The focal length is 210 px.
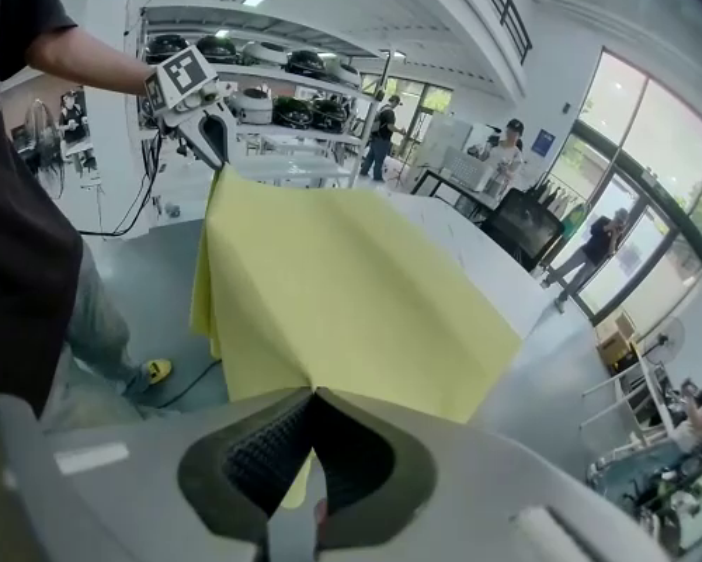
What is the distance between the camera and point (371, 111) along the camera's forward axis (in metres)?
1.691

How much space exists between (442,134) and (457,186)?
293.1cm

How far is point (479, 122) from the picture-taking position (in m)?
3.356

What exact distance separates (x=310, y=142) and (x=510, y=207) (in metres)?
2.215

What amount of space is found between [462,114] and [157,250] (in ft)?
17.616

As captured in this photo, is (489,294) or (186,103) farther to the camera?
(489,294)

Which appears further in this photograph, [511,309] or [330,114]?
[330,114]

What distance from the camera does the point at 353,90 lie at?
1.447 m

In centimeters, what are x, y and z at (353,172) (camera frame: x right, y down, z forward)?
(4.4, -115.1, 212.7)

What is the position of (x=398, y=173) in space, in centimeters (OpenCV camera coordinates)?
(118.9, -259.4, 489.3)

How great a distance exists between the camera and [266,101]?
1239 mm

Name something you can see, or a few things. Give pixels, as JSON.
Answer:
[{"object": "tablecloth", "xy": [346, 301]}]

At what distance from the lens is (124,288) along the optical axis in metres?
0.842

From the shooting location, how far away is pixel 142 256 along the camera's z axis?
3.339 feet

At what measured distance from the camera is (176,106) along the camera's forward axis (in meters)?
0.191

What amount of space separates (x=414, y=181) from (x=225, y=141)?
4.769 meters

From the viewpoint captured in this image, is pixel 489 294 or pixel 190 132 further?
pixel 489 294

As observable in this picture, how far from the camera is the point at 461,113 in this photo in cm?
350.7
